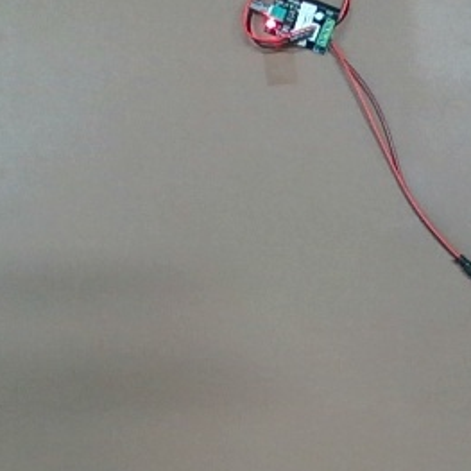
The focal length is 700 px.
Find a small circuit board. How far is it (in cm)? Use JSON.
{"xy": [301, 15], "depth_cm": 51.4}
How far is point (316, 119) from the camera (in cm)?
53.3
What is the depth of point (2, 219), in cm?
55.4
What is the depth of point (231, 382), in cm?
56.2
